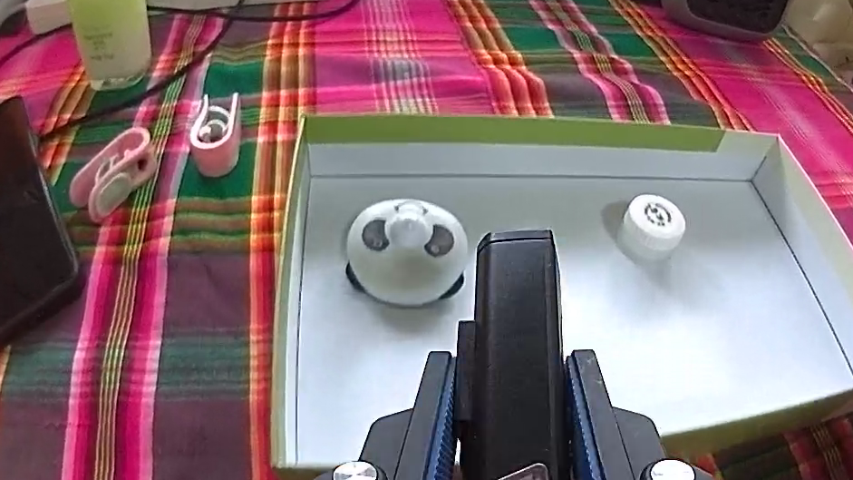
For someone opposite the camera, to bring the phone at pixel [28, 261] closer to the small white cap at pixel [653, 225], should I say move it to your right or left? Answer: left
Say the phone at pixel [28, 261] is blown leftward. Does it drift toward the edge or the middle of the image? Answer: the edge
